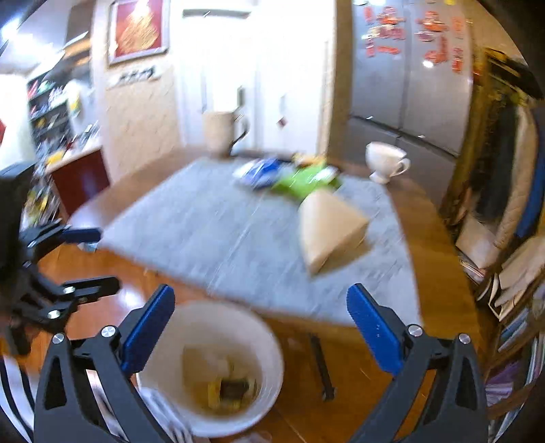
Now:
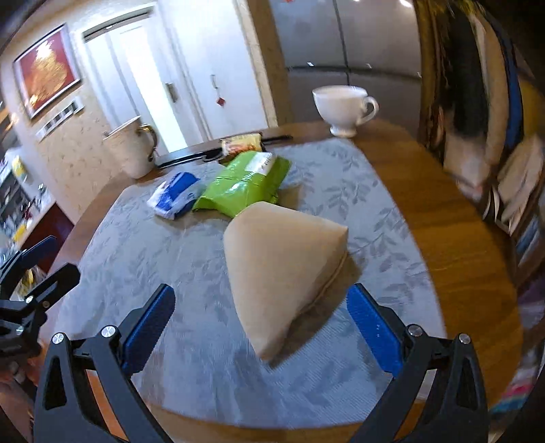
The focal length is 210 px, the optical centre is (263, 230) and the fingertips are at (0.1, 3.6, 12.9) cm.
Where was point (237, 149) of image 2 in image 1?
[309, 161]
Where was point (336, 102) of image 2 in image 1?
[382, 156]
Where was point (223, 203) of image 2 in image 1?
[296, 190]
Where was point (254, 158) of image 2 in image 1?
[324, 170]
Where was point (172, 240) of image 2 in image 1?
[250, 201]
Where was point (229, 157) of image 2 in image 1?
[303, 164]
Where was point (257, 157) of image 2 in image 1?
[325, 170]
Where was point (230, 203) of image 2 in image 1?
[302, 190]
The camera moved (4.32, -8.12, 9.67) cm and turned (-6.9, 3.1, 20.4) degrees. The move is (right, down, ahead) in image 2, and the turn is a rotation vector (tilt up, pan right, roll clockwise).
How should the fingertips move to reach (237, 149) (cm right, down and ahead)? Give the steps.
Same point in image 1: (309, 161)
Lens distortion: too large to triangulate
Depth by eye ≈ 26.5 cm
Right of the camera ≈ -3.5 cm
Down from the camera ≈ -10.8 cm
Offset = (right, down, depth) − fingertips = (-3.5, -10.8, 26.5) − (0.1, 3.6, 12.9) = (-3.6, -14.4, 13.6) cm
Would the fingertips close on that exact spot? no
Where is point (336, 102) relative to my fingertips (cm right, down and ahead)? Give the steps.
Same point in image 1: (382, 156)
Lens distortion: too large to triangulate
Depth by eye ≈ 24.4 cm
Right of the camera ≈ 10.3 cm
Down from the camera ≈ -18.1 cm
Offset = (right, down, depth) − fingertips = (10.3, -18.1, 24.4) − (0.1, 3.6, 12.9) = (10.2, -21.7, 11.5) cm
Would the fingertips close on that exact spot? no
